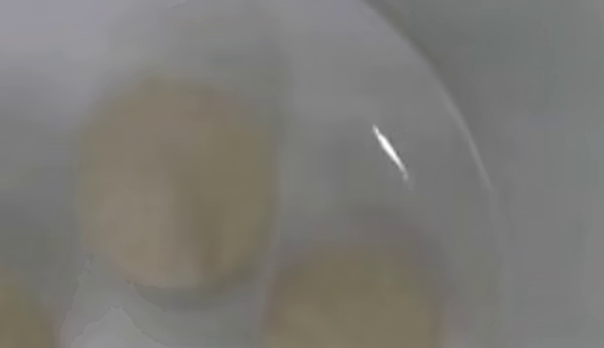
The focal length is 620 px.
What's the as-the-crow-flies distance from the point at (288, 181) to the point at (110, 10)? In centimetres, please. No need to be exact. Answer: 10 cm
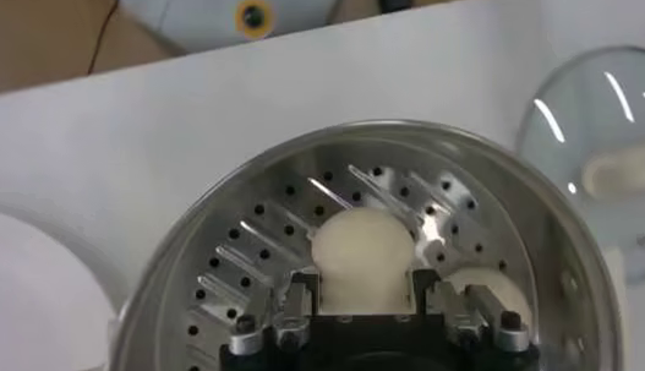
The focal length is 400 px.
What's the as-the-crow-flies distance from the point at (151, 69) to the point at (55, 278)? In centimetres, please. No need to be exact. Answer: 22 cm
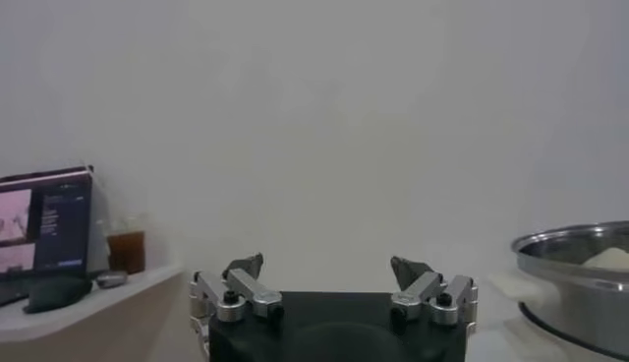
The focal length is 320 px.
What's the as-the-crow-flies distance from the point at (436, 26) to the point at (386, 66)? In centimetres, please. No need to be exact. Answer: 14 cm
